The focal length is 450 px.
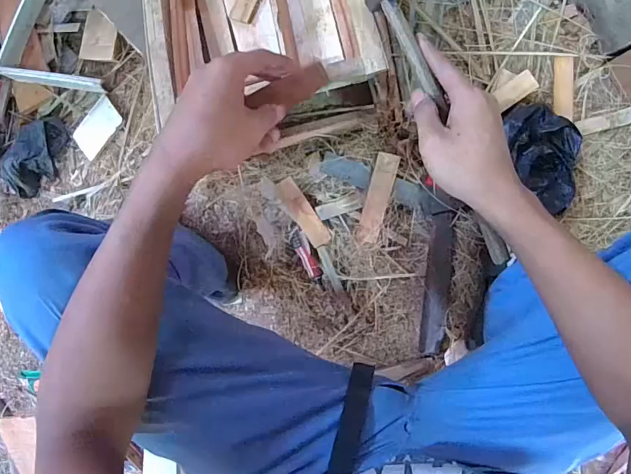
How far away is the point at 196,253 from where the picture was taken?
2.062ft

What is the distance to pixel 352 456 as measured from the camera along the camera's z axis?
0.412 metres

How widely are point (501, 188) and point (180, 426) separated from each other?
1.168 feet

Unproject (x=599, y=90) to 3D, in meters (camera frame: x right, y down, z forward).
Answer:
(0.500, -0.252, 0.643)

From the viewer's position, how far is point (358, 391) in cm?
45.7

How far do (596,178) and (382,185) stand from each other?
38.1cm

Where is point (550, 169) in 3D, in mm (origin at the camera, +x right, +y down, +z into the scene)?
(369, -102, 630)

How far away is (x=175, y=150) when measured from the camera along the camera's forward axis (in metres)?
0.294

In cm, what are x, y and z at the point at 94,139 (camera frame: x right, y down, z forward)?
(-47.6, -20.0, 86.0)

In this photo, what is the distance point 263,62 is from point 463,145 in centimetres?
18.3

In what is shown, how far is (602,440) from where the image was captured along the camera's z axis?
1.183 feet

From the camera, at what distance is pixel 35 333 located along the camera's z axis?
0.317 metres

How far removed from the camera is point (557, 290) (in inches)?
12.36

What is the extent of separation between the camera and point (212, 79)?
314 millimetres

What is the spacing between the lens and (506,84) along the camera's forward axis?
2.146 feet

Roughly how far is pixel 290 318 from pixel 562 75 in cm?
65.0
